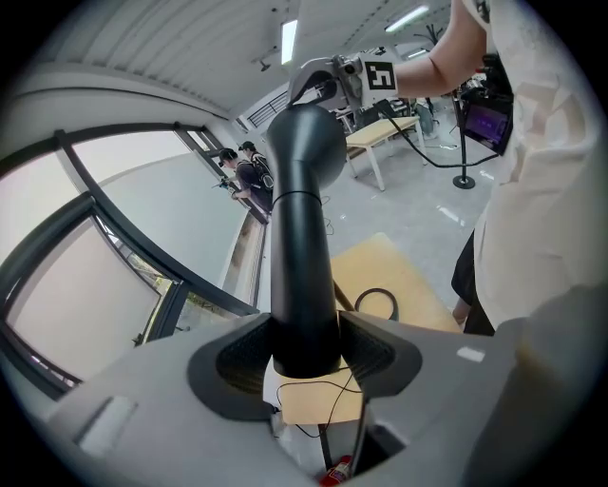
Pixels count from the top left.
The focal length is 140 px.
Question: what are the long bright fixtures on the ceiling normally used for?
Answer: they're used to light up the room.

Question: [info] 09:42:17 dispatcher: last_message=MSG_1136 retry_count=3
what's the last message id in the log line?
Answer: MSG_1136

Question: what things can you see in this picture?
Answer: there's a black cylindrical object held in a gripper, wooden-topped tables, cables, windows, ceiling lights and a few people.

Question: By how much does the camera's distance to pixel [211, 136] exceed its distance to the point at [301, 266], in meters?
Answer: 2.12

Question: So how far away from us is pixel [253, 312] in this picture, in meters?
Answer: 1.13

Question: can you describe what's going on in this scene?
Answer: a gripper is holding a black object with a long cylindrical body and a wider rounded end, seen through a fisheye lens. someone in a white top stands close by on the right, and other people in dark clothes are near the windows on the left. the room has a shiny grey floor, light wooden tables and some loose cables.

